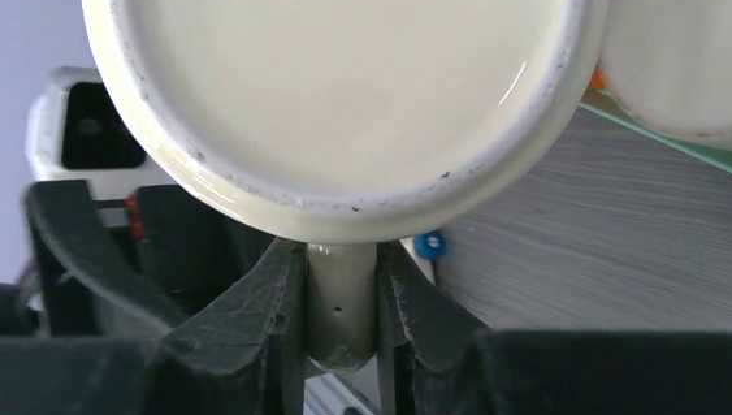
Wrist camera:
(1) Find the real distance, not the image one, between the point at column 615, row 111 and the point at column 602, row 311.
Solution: around 13.3 cm
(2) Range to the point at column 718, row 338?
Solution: around 3.6 cm
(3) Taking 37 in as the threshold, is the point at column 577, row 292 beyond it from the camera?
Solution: no
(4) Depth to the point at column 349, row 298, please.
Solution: around 12.0 cm
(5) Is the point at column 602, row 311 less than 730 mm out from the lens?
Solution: yes
